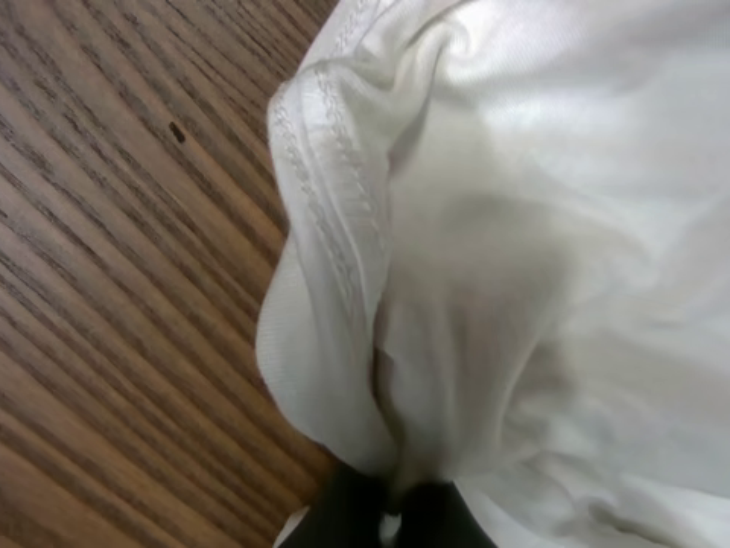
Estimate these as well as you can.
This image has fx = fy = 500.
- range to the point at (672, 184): 11 centimeters
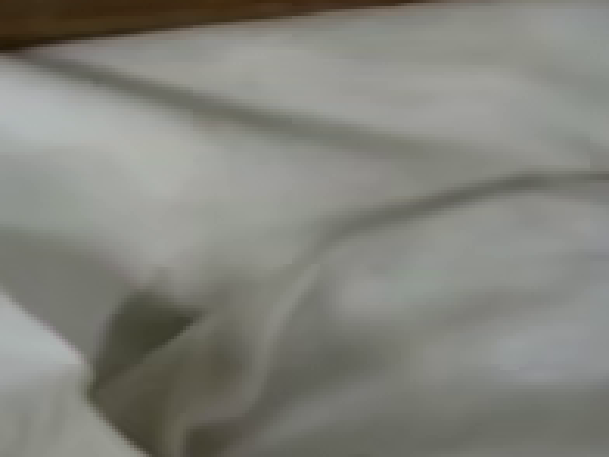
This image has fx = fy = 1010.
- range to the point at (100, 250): 16 centimeters
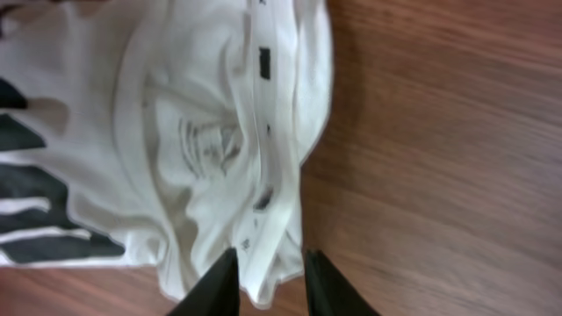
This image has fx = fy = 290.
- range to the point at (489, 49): 13 centimeters
